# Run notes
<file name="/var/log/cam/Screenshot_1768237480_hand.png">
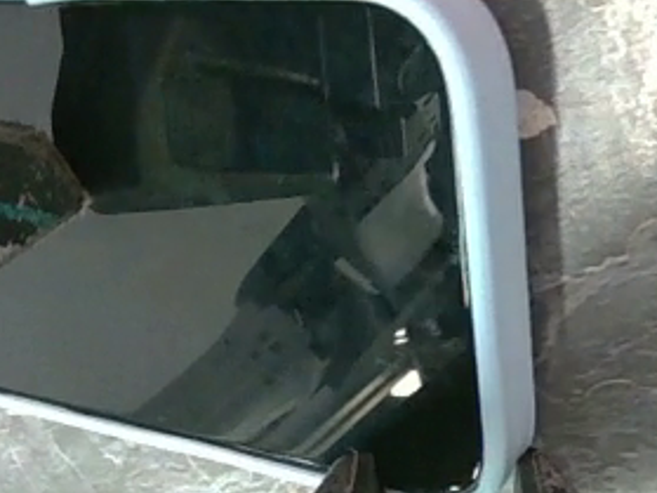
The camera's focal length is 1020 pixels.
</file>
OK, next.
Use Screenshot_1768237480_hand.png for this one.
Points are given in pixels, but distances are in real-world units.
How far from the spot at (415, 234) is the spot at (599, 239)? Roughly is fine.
roughly 2 centimeters
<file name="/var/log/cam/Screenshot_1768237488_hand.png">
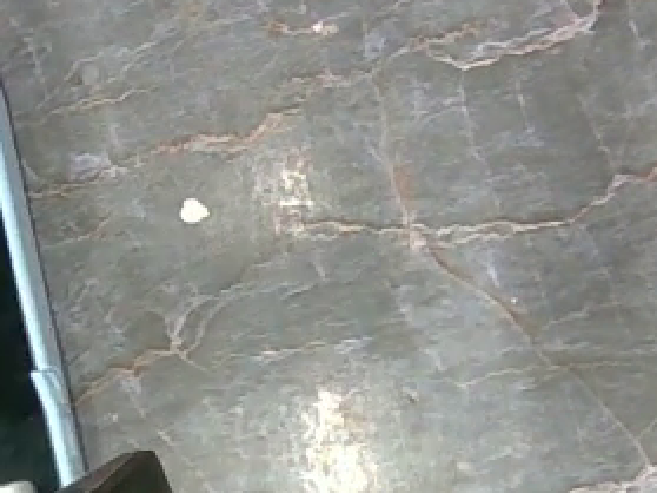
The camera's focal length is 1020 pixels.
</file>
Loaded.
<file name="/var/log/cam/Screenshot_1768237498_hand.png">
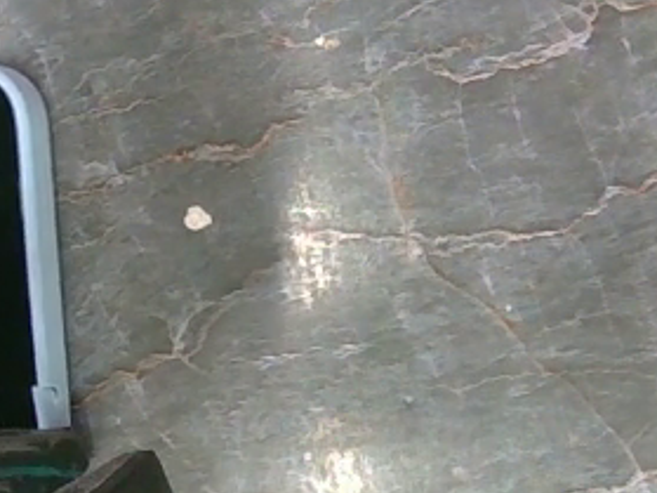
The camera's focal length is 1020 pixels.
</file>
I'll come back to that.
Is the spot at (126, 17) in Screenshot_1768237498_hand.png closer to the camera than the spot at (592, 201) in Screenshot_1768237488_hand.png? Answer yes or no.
no
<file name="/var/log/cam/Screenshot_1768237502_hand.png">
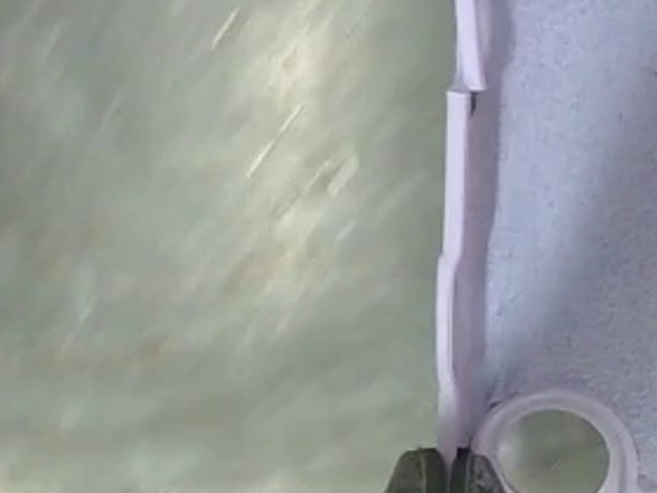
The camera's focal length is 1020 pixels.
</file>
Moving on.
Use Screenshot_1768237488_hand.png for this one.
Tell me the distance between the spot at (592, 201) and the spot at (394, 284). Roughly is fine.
roughly 5 centimeters
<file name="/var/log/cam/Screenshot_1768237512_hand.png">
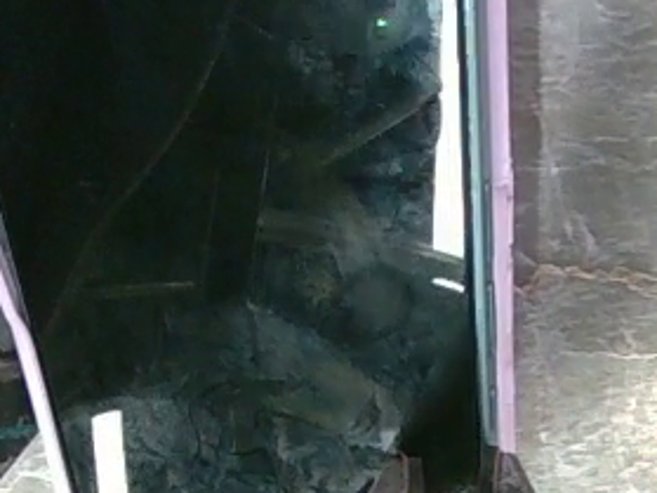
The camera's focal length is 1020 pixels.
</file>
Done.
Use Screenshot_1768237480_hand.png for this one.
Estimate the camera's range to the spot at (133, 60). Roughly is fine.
roughly 15 centimeters
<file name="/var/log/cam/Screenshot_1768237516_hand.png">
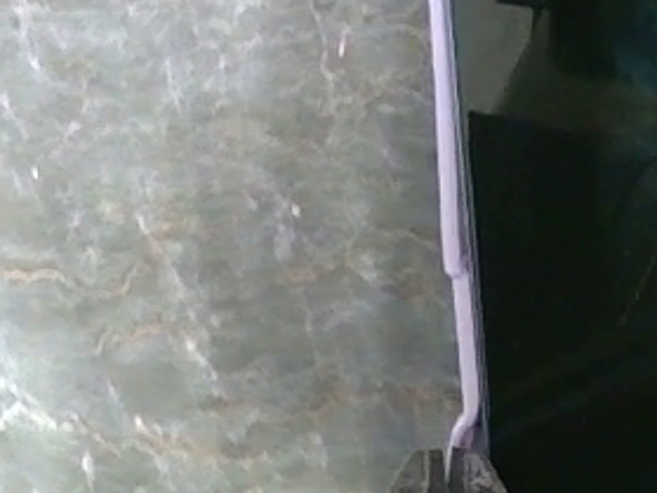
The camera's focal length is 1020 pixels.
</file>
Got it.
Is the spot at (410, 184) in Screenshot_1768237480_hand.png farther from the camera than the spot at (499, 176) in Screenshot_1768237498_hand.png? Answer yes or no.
no
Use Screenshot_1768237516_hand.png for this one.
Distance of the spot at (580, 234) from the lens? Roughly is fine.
roughly 14 centimeters
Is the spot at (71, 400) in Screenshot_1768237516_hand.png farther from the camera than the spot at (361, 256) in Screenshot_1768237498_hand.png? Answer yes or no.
no
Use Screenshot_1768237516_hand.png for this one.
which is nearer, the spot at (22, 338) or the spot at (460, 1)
the spot at (460, 1)
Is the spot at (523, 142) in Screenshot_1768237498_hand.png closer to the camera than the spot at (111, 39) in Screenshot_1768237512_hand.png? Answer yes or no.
no
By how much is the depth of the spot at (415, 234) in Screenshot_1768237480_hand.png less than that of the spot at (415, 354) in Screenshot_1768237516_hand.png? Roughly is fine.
3 centimeters
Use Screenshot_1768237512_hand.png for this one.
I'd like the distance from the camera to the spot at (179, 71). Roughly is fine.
roughly 14 centimeters
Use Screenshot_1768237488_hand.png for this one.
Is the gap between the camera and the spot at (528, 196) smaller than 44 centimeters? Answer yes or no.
yes
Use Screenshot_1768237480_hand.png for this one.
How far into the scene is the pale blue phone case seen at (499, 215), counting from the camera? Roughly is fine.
roughly 12 centimeters
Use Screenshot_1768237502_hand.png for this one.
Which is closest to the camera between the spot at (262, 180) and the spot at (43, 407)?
the spot at (262, 180)
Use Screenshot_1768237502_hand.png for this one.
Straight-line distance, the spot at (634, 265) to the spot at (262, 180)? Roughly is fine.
roughly 6 centimeters
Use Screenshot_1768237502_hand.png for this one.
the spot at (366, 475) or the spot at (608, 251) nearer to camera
the spot at (608, 251)
